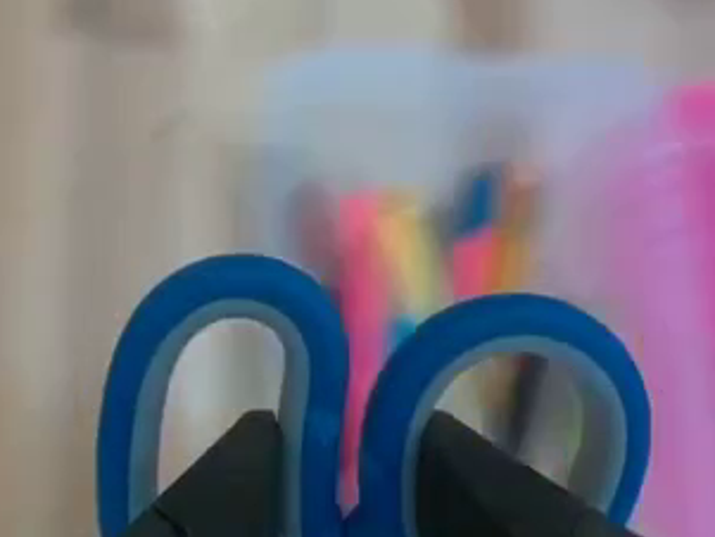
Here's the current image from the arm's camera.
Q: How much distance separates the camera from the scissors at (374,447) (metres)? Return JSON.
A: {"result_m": 0.099}
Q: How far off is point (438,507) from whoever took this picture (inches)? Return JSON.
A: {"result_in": 3.4}
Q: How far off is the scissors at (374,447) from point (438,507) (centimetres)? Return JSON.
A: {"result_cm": 1.5}
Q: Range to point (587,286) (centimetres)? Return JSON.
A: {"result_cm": 26.6}
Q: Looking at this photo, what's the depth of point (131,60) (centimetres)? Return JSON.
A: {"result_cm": 22.8}
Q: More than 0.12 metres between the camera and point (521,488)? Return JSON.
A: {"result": false}
